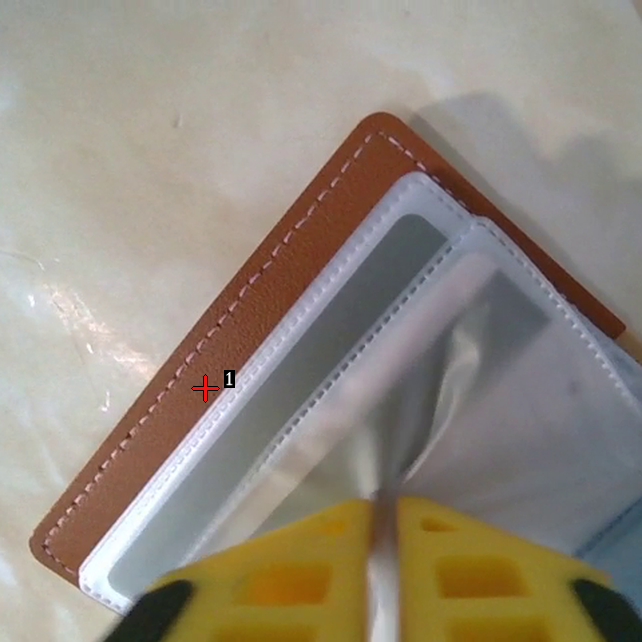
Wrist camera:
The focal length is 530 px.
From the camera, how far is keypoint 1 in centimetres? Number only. 9.2
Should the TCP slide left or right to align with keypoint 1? left
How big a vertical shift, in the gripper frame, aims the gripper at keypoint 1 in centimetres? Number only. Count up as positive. 2.3
